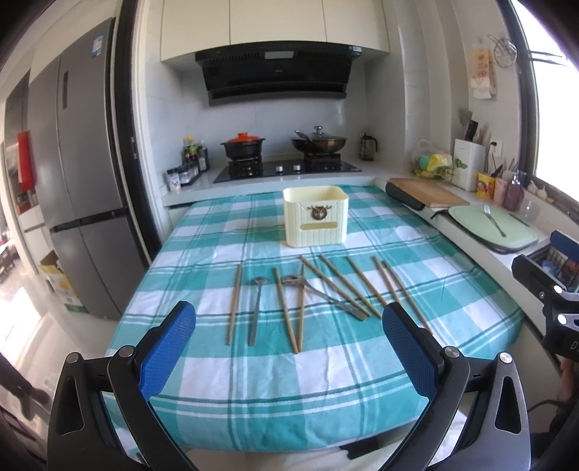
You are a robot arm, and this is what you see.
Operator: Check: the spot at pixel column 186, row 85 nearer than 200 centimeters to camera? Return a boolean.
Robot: True
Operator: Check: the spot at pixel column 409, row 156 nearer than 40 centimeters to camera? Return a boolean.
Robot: False
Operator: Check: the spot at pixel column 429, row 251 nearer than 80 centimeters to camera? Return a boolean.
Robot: True
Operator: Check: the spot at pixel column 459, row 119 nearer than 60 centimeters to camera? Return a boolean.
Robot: False
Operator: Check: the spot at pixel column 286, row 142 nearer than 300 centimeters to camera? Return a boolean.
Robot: True
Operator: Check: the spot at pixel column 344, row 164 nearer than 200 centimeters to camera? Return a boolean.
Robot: True
